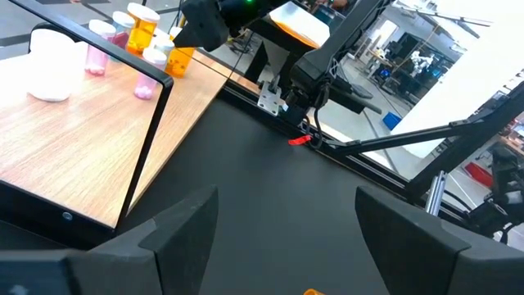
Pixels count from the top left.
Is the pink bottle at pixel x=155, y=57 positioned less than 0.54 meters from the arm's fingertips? Yes.
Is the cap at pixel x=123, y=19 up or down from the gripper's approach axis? up
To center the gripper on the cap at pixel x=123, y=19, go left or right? left
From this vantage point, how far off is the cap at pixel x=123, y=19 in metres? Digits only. 0.353
